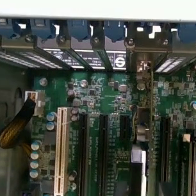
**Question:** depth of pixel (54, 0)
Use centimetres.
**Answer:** Around 11.0 centimetres.

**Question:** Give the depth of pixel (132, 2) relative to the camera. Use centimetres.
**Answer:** Around 10.7 centimetres.

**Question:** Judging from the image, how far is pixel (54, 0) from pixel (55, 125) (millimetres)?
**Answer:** Around 168 millimetres.

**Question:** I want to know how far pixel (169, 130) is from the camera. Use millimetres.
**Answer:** Around 242 millimetres.

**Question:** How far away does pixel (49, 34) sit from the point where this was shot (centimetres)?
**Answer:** Around 14.5 centimetres.

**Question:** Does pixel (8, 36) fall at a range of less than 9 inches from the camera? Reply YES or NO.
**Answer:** YES.

